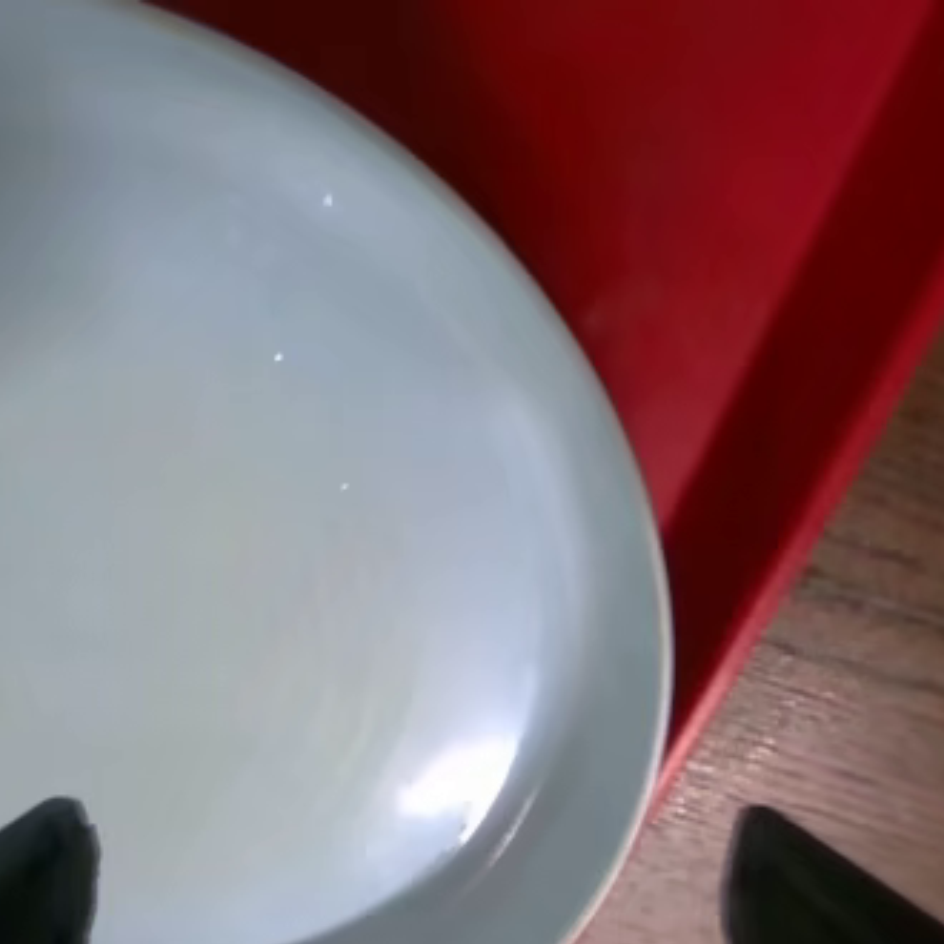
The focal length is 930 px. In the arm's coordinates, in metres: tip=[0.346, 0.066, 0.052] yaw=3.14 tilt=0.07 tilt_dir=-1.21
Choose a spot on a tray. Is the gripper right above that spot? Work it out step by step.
Tray: at (739, 161)
Where the gripper would land: (413, 613)
Error right in the picture ≈ 0.043 m
Error up in the picture ≈ 0.067 m
Picture right, in the arm's axes = (cos(yaw), sin(yaw)) = (cos(3.14), sin(3.14)) = (-1.000, 0.002)
Picture up, in the arm's axes = (-sin(yaw), cos(yaw)) = (-0.002, -1.000)
Move = error right × picture right + error up × picture up = 0.043 × (-1.000, 0.002) + 0.067 × (-0.002, -1.000) = (-0.043, -0.067) m
Goal = tip + move = (0.346, 0.066) + (-0.043, -0.067) = (0.303, -0.001) m
Distance to move = √((-0.043)² + (-0.067)²) = 0.080 m
Lined up (within 0.02 m)? 0.080 ≥ 0.02, so no
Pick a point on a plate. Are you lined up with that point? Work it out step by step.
Plate: at (64, 467)
Where the gripper would land: (413, 613)
Error right in the picture ≈ -0.053 m
Error up in the picture ≈ 0.023 m
Picture right, in the arm's axes = (cos(yaw), sin(yaw)) = (cos(3.14), sin(3.14)) = (-1.000, 0.002)
Picture up, in the arm's axes = (-sin(yaw), cos(yaw)) = (-0.002, -1.000)
Move = error right × picture right + error up × picture up = -0.053 × (-1.000, 0.002) + 0.023 × (-0.002, -1.000) = (0.053, -0.023) m
Goal = tip + move = (0.346, 0.066) + (0.053, -0.023) = (0.399, 0.043) m
Distance to move = √(0.053² + (-0.023)²) = 0.058 m
Lined up (within 0.02 m)? 0.058 ≥ 0.02, so no
